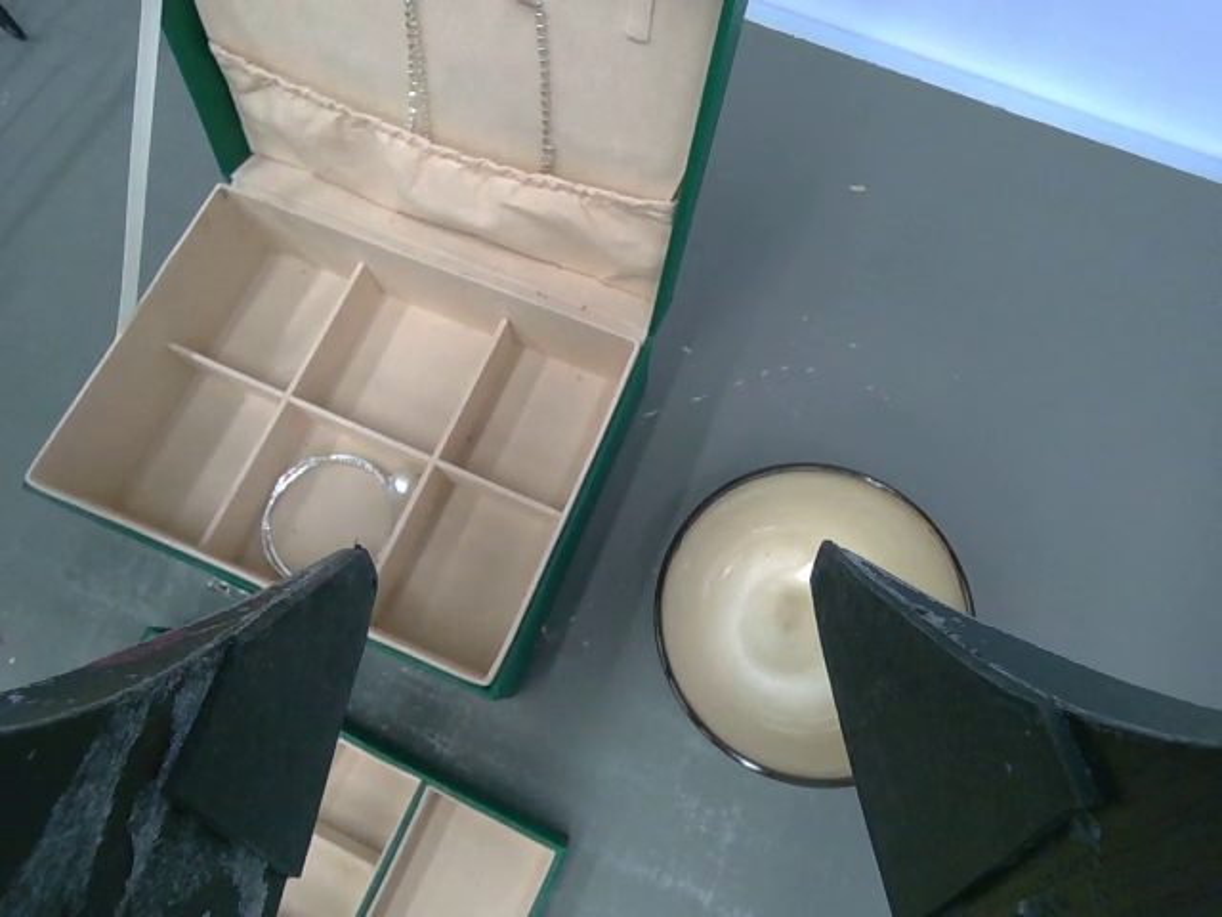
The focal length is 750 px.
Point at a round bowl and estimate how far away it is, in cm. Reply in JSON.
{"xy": [736, 629], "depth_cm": 35.0}
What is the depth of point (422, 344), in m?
0.402
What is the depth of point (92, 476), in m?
0.351
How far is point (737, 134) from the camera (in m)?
0.448
